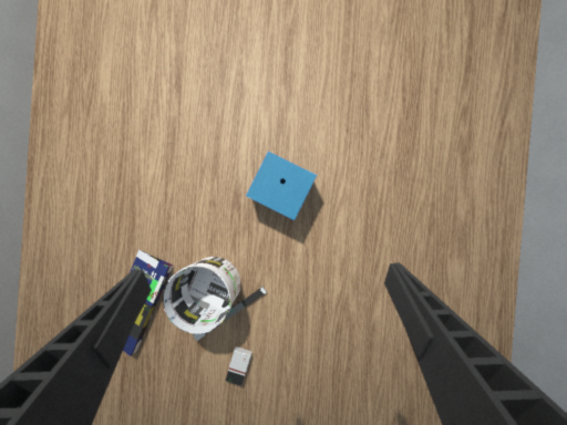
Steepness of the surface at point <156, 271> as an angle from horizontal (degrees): 16
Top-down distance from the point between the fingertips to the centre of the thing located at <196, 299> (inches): 6
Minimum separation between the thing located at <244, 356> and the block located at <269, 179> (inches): 9
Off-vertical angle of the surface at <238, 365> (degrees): 90
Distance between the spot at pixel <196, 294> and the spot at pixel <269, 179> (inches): 9
